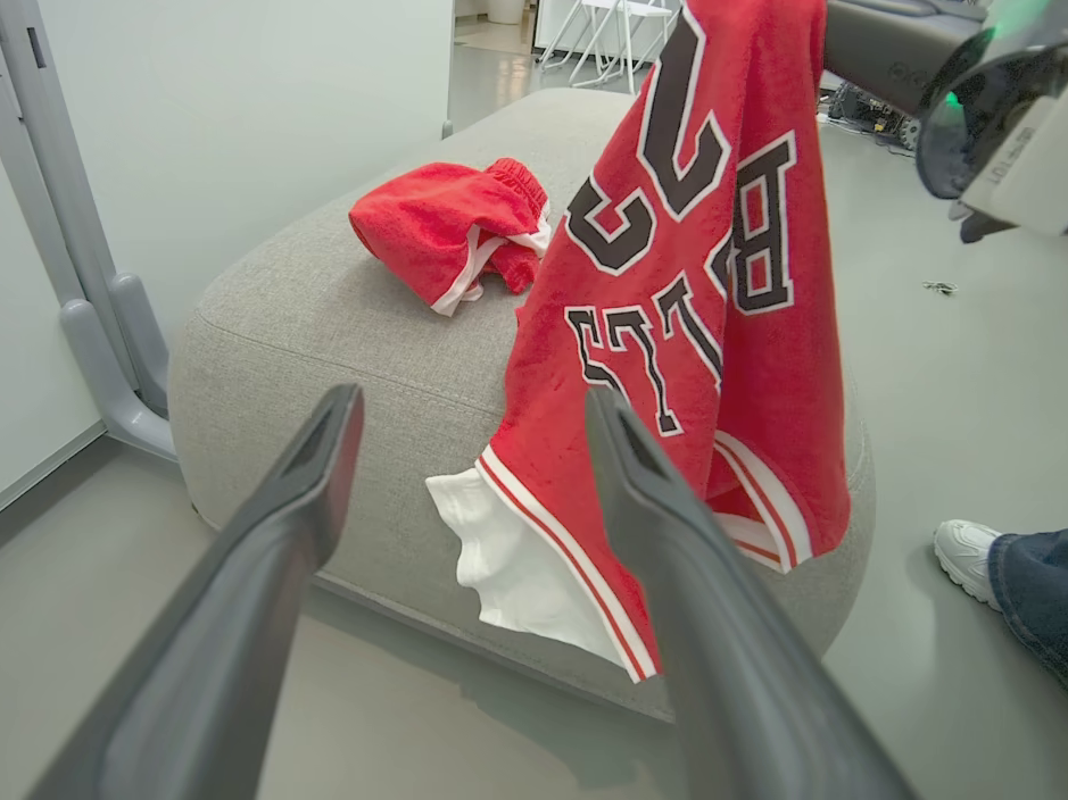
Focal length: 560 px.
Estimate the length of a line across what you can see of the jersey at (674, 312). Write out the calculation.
Real span ~ 14.2 cm
Edge pixels: (547, 248), (844, 398)
Span in the image = sqrt((844 - 547)**2 + (398 - 248)**2) = 333 px
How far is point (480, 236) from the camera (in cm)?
40.1
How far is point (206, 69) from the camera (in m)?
0.684
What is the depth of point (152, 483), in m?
0.698
